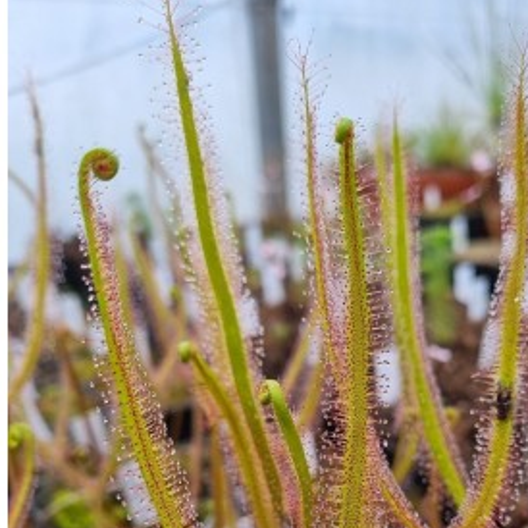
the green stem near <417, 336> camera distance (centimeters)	38.3
